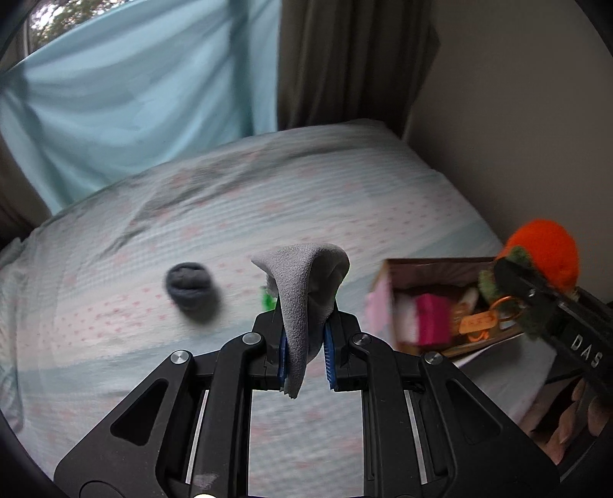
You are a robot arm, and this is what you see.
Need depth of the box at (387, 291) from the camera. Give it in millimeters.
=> About 345 millimeters.
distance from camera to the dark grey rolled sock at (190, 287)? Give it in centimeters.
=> About 37.2 centimeters.
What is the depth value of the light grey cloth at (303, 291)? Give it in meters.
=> About 0.097 meters.
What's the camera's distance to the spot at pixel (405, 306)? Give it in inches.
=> About 15.8 inches.
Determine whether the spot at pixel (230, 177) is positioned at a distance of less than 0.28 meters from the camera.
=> Nope.
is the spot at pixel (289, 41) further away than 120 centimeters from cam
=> Nope.
